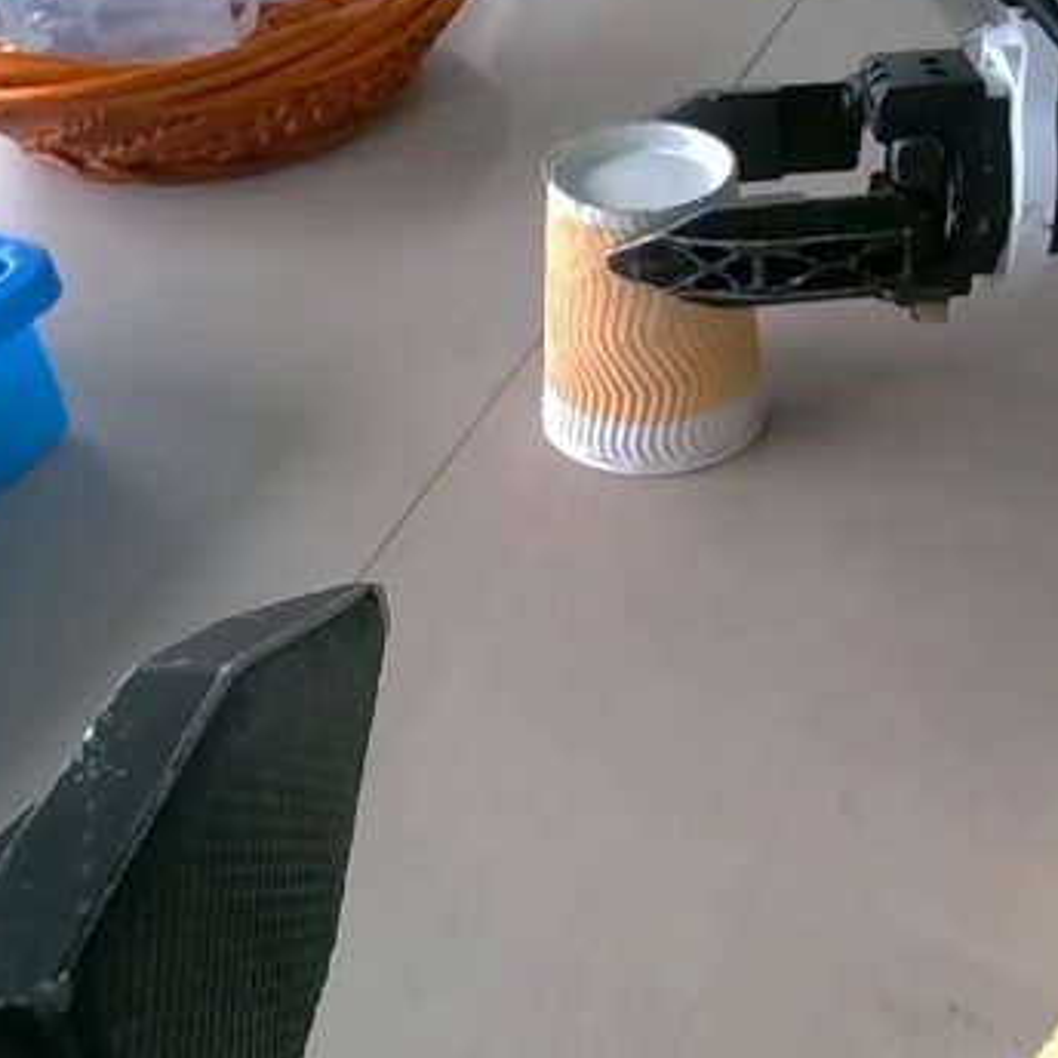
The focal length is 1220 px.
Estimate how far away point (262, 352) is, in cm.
41.1
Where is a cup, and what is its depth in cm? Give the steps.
Pixel: (653, 389)
Edges: (655, 124), (655, 472)
Size in the image = 472 − 124 = 348 px
Real size ≈ 10.0 cm
Distance = focal length × real size / size in the image = 1220 × 10.0 / 348 = 35.1 cm
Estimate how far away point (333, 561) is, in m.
0.342
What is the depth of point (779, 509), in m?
0.351
